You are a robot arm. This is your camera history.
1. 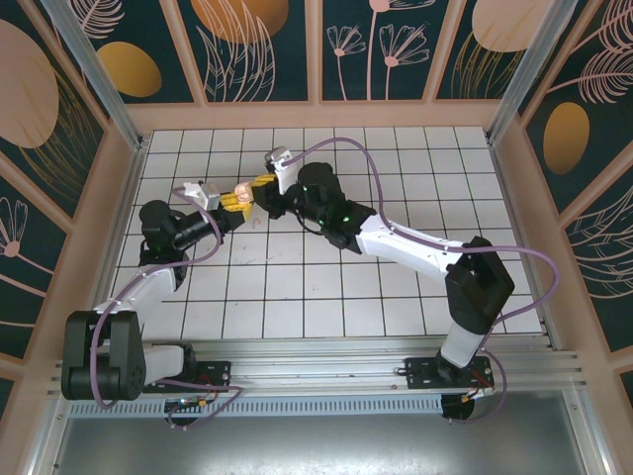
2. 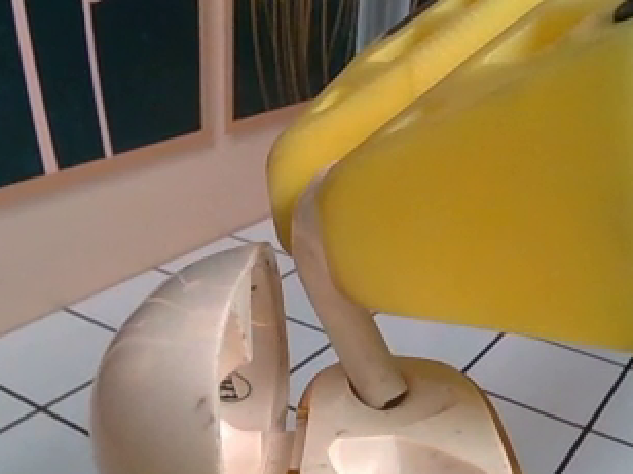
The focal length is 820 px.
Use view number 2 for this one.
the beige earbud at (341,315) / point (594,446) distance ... 0.472 metres
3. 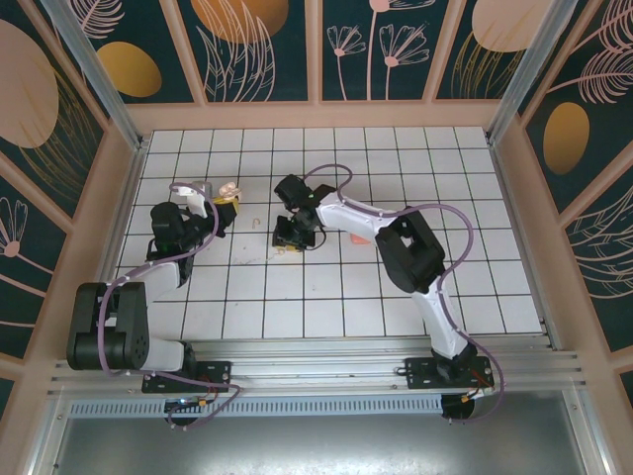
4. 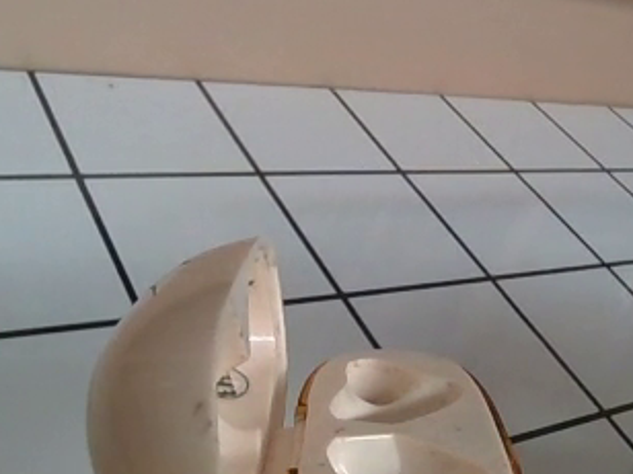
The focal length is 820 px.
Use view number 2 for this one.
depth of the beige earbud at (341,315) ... 0.093 metres
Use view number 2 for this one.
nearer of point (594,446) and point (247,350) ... Point (247,350)
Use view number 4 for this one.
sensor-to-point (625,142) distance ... 0.675 metres
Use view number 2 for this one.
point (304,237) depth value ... 0.094 metres
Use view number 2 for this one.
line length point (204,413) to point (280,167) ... 0.046 metres
